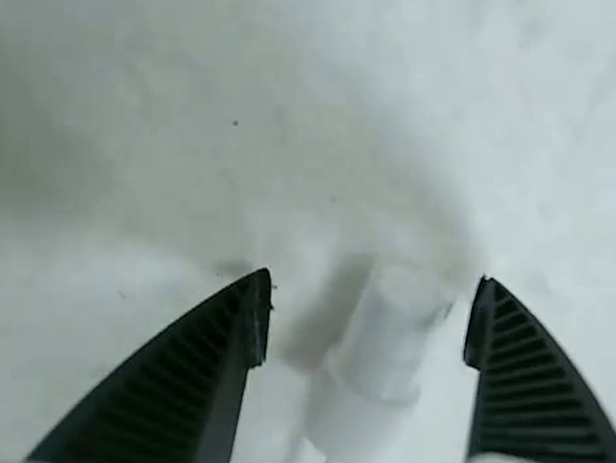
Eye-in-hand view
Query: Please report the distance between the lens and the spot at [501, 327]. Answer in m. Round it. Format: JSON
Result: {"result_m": 0.11}
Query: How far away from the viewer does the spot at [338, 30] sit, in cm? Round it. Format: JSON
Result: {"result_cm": 10}
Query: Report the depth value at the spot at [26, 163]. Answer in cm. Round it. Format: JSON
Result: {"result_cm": 12}
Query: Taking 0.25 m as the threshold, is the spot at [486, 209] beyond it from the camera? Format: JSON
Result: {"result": false}
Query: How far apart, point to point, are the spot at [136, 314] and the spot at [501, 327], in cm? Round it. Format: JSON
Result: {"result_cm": 8}
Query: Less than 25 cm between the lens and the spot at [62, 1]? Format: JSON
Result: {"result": true}
